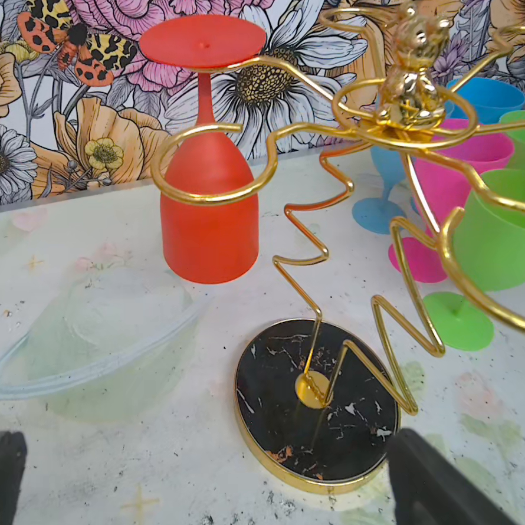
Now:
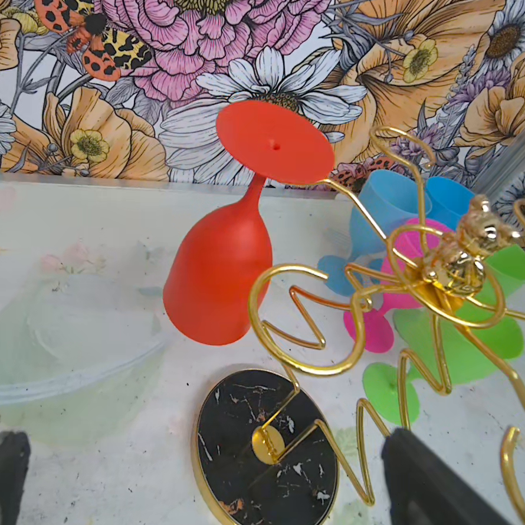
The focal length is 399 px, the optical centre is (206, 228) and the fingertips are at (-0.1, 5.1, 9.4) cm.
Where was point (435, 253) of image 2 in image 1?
[382, 91]
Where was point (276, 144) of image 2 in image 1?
[206, 44]
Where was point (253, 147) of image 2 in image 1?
[181, 49]
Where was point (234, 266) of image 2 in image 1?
[211, 187]
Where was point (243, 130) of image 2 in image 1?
[171, 39]
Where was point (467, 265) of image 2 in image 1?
[415, 88]
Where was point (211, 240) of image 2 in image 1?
[183, 170]
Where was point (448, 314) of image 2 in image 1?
[405, 143]
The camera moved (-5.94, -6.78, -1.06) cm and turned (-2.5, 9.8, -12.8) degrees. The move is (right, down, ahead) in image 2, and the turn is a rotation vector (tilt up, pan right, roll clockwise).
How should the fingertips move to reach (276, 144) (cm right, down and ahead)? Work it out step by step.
Same point in image 1: (206, 44)
Lens distortion: small
With the camera's turn undone = (206, 44) rotated by (2.5, -9.8, 12.8) degrees = (181, 18)
Disparity in y = 18 − 144 = -126 px
Pixels from centre = 18 − 228 = -210 px
Depth = (focal length × move down − pixels from centre × move ahead) ÷ disparity = (399 × (-6.78) − (-210) × (-1.06)) ÷ (-126) = (-2705.22 − 222.6) ÷ (-126) = -2927.82 ÷ (-126) = 23.2 cm
Right of the camera ≈ 4.1 cm
Down from the camera ≈ -4.6 cm
From the fingertips = (right, down, depth) − fingertips = (4.1, -4.6, 23.2) − (-0.1, 5.1, 9.4) = (4.2, -9.7, 13.8) cm
If I closed now, would that point be between the fingertips? no
